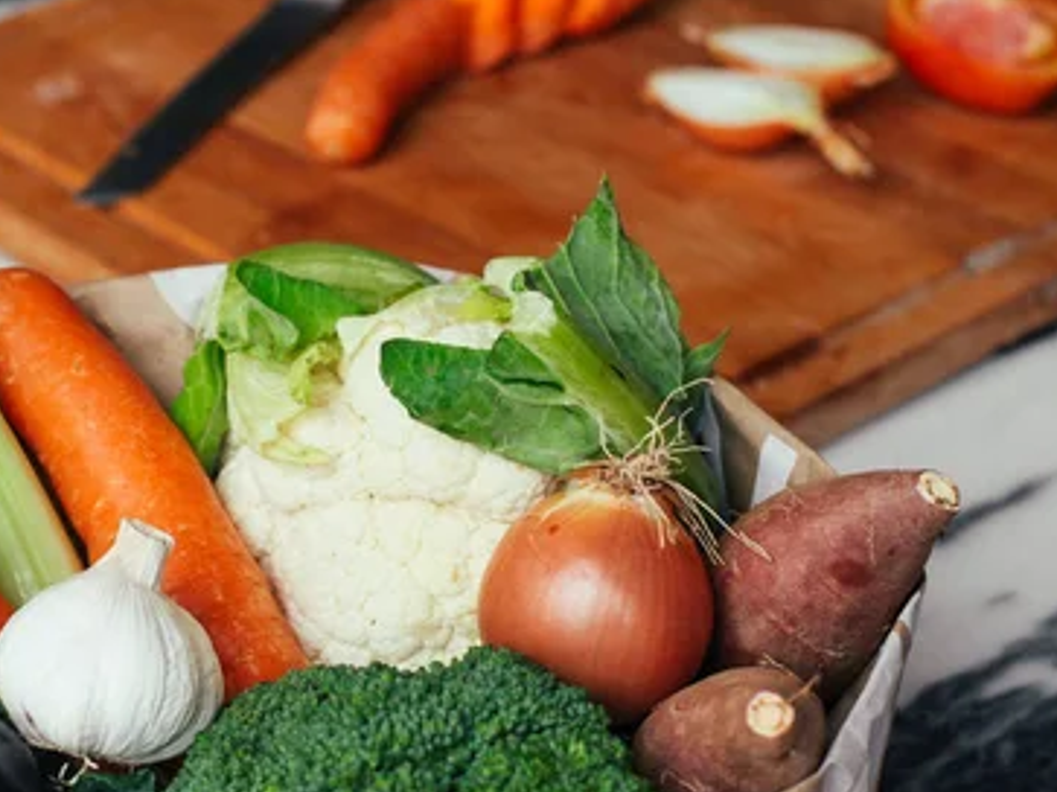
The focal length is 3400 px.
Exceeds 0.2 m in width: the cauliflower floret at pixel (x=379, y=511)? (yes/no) No
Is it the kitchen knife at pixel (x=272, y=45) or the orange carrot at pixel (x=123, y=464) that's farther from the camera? The kitchen knife
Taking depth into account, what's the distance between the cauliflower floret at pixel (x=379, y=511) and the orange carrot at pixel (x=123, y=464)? 0.09 m
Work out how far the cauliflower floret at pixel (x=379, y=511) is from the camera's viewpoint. 1.07 m
